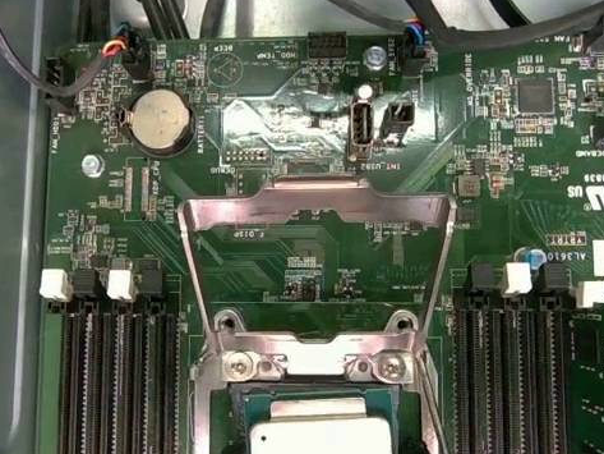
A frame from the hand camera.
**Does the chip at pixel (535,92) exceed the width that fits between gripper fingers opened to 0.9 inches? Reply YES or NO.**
NO

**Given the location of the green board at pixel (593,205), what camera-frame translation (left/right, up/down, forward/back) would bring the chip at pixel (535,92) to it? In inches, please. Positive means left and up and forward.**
[-0.6, -1.5, -0.2]

